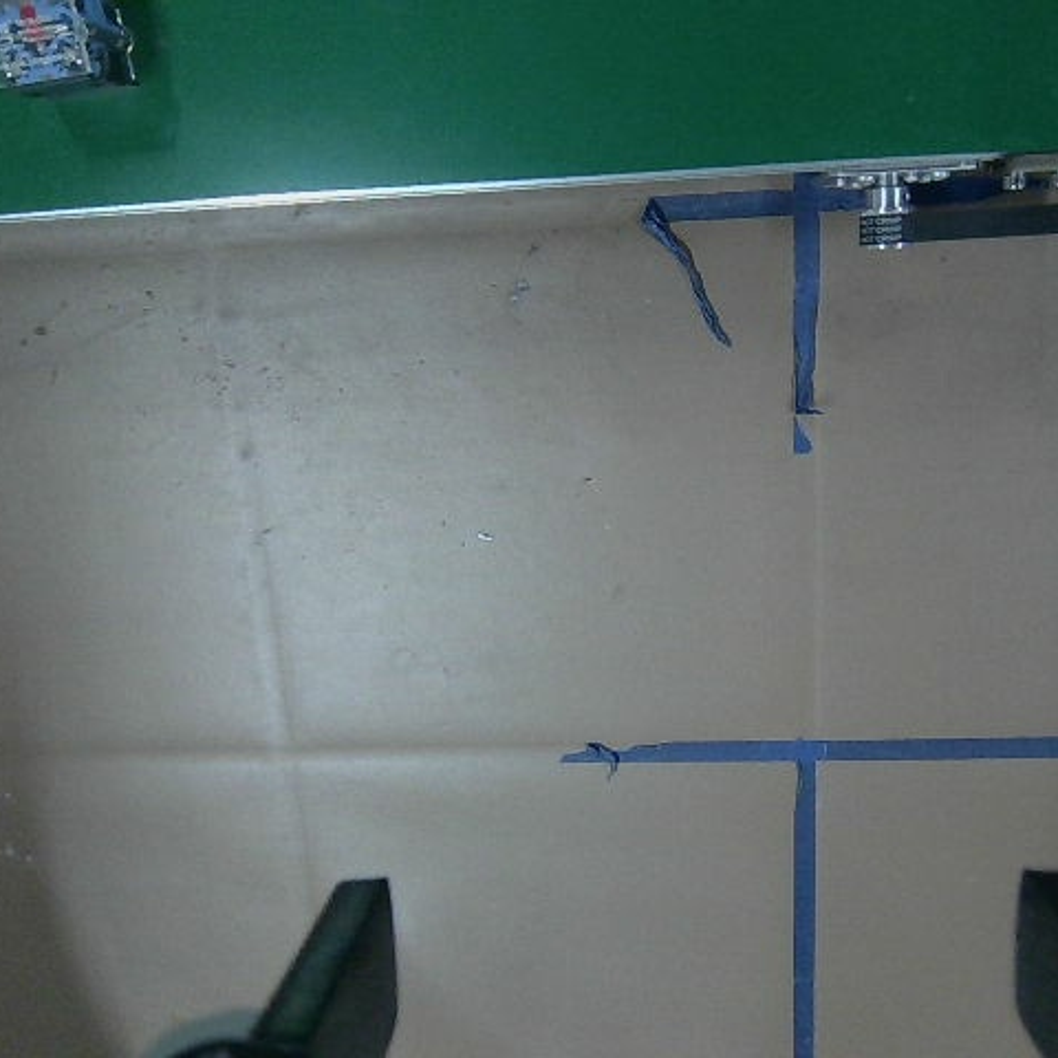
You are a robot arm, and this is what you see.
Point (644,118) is 7.2 cm above the table.
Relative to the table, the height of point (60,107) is 7.1 cm.
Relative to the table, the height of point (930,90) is 7.2 cm.
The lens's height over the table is 43.3 cm.
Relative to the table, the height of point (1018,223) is 5.8 cm.
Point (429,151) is 7.3 cm above the table.
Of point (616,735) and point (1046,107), point (616,735) is lower.
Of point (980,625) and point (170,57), point (170,57) is higher.
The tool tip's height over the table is 29.3 cm.
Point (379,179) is 7.4 cm above the table.
